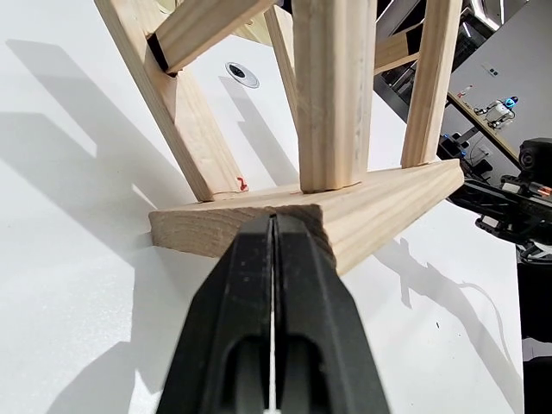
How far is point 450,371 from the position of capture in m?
0.268

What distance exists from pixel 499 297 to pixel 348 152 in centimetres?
51.2

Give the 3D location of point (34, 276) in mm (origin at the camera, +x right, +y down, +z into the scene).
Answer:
(-120, 32, 130)

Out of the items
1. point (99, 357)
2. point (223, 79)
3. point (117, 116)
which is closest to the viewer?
point (99, 357)

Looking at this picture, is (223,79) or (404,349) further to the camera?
(223,79)

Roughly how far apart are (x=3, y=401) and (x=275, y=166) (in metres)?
0.269

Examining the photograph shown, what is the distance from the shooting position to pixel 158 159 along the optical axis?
21.4cm

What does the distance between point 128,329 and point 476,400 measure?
33.4 cm

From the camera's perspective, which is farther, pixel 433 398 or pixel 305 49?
pixel 433 398

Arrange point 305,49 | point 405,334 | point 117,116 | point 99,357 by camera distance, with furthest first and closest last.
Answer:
1. point 405,334
2. point 117,116
3. point 99,357
4. point 305,49

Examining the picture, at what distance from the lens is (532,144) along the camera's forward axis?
254 millimetres

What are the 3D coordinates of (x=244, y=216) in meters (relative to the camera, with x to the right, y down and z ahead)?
(-0.013, 0.001, 0.111)

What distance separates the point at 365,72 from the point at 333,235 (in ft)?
0.224

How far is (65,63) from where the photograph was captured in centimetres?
21.9

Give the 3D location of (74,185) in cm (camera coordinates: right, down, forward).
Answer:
(-12.6, -1.7, 16.6)

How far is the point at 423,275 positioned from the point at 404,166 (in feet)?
0.682

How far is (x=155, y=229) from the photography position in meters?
0.169

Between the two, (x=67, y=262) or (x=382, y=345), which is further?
(x=382, y=345)

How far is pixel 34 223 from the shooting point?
142 mm

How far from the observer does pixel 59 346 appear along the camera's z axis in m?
0.121

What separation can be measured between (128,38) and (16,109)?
0.332 ft

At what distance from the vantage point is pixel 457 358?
0.286 metres

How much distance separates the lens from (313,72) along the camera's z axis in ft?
0.329
